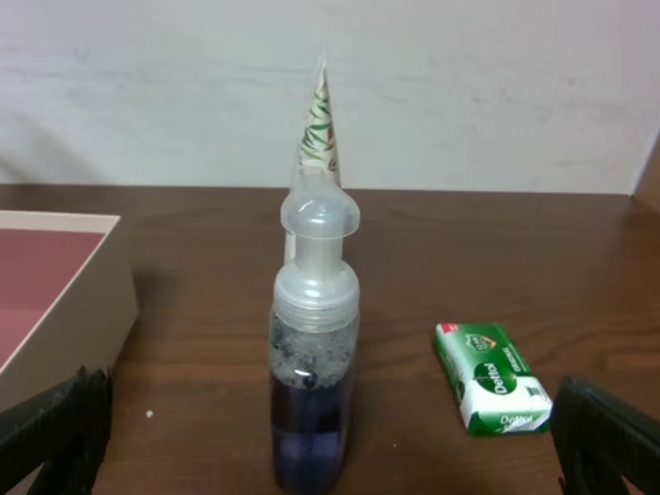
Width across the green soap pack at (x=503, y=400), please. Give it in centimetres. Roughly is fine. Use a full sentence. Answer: A gripper closing on the green soap pack at (x=503, y=400) needs an opening of about 5 cm.
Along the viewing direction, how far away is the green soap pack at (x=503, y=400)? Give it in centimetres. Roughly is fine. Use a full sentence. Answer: The camera is separated from the green soap pack at (x=503, y=400) by 28 cm.
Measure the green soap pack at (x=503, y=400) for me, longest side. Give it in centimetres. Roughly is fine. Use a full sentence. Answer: Along its longest axis, the green soap pack at (x=503, y=400) measures 8 cm.
